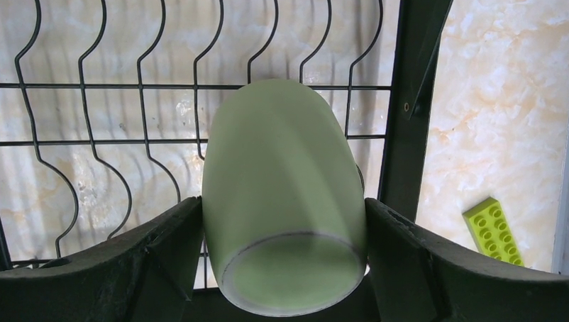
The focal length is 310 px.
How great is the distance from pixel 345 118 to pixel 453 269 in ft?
0.622

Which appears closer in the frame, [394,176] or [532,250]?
[394,176]

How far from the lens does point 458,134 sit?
264mm

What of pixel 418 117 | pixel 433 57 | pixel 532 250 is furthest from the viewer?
pixel 532 250

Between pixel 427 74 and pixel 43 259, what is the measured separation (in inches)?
12.47

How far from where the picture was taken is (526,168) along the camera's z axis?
0.928 ft

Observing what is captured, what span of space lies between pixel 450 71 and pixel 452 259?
220mm

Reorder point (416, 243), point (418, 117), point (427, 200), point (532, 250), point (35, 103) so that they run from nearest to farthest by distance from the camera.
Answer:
1. point (416, 243)
2. point (418, 117)
3. point (35, 103)
4. point (427, 200)
5. point (532, 250)

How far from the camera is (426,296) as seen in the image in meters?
0.080

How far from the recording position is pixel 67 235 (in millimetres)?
248

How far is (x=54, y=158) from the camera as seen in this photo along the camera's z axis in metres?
0.230

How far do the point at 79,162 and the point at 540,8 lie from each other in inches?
15.08

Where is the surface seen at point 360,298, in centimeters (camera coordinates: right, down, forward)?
(6.0, 10.9, 24.0)

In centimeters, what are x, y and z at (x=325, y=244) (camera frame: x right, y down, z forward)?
(1.5, 3.0, 10.9)

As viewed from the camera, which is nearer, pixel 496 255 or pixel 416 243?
pixel 416 243

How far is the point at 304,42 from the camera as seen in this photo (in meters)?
0.228

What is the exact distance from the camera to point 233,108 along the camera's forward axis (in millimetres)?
146

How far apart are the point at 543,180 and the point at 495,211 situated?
0.210 ft

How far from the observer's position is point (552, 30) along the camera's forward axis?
0.813 feet

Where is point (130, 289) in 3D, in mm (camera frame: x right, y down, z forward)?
(-39, 33, 79)

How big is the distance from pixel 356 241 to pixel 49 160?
0.236 meters

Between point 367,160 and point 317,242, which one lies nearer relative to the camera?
point 317,242

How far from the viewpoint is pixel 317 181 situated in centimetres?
11.6
